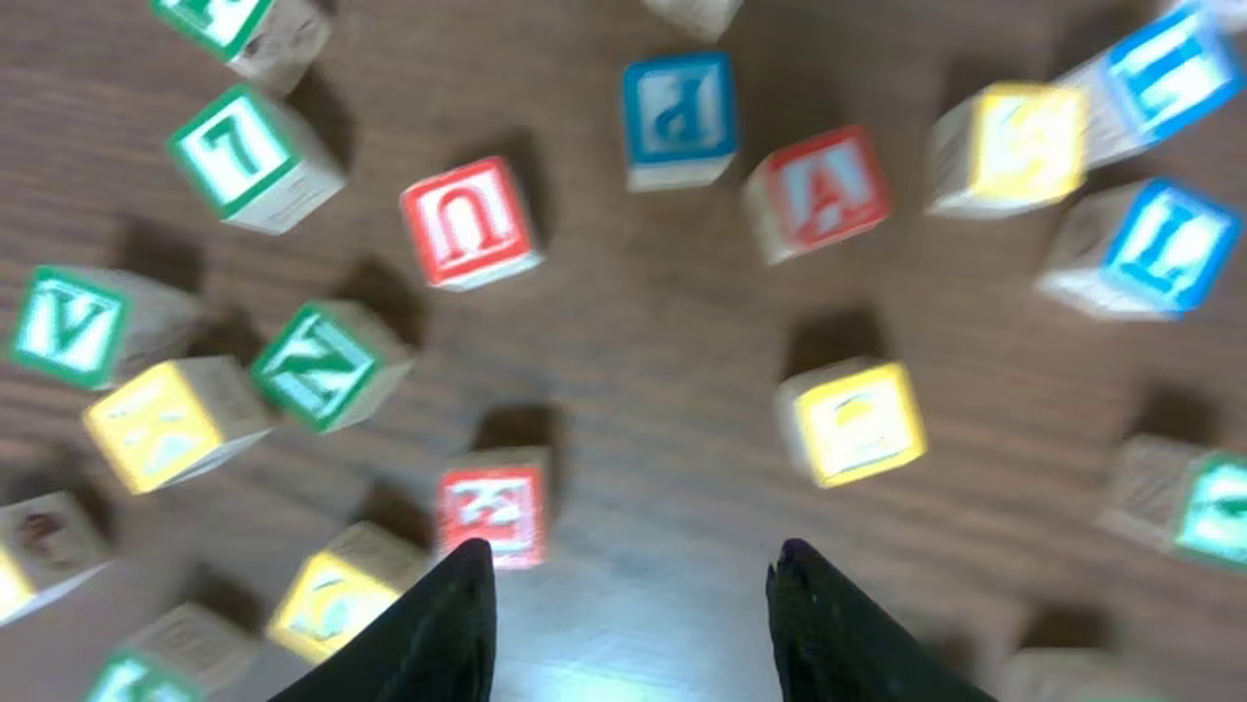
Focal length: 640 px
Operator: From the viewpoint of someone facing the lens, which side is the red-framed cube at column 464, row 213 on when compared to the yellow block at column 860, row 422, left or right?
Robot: Right.
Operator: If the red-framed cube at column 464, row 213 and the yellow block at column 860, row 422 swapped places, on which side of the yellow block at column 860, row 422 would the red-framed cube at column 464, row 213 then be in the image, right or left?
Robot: Right.
